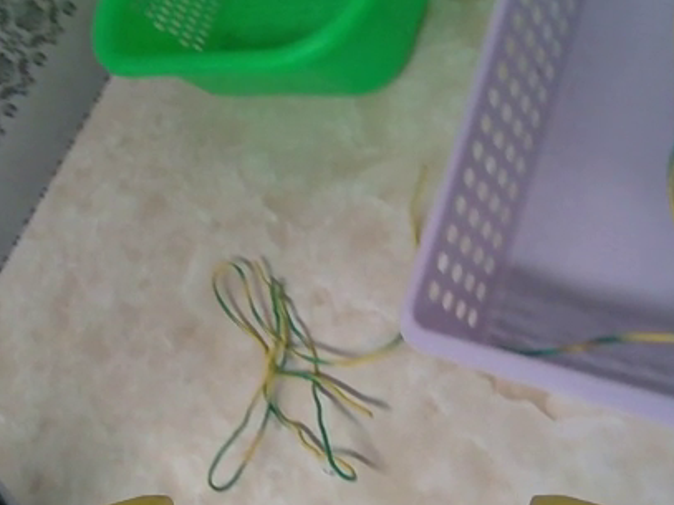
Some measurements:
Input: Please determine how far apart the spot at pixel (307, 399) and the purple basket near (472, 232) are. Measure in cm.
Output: Looks like 15.4 centimetres.
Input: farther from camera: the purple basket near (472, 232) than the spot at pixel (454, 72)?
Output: nope
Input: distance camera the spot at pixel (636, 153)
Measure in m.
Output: I'd estimate 0.345 metres.
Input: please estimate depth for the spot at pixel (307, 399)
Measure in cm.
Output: About 40.4 centimetres from the camera.
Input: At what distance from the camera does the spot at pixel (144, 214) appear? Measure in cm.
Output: Depth: 55.5 centimetres.
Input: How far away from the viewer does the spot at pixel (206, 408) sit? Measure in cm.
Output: 44.5 centimetres or so.
